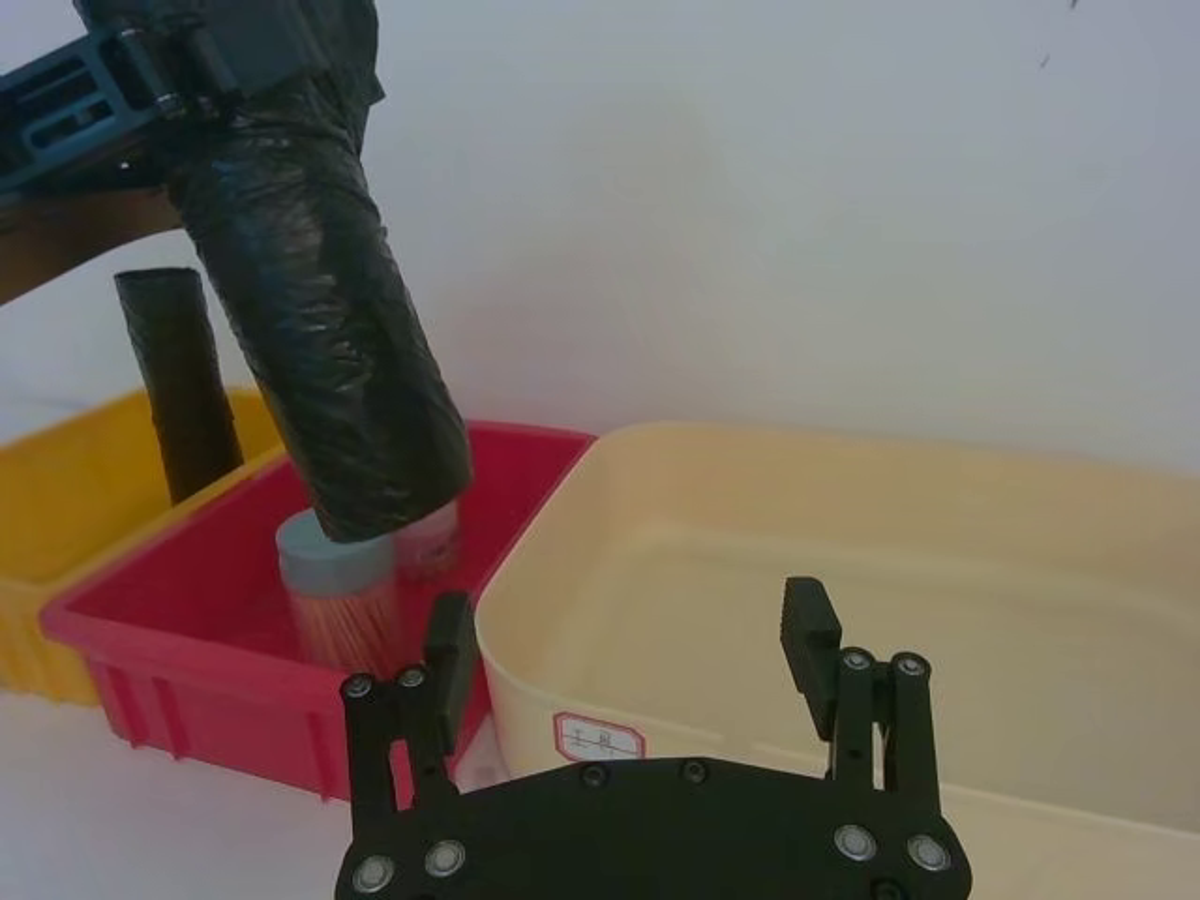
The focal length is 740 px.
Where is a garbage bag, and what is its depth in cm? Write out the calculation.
Pixel: (269, 188)
Edges: (267, 92), (363, 539)
Apparent size = √((363 − 267)² + (539 − 92)²) = 457 px
True size ≈ 9.5 cm
Distance from the camera = focal length × true size ÷ apparent size = 740 × 9.5 ÷ 457 = 15.4 cm
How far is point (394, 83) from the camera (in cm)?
45.9
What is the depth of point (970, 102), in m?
0.374
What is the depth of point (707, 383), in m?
0.476
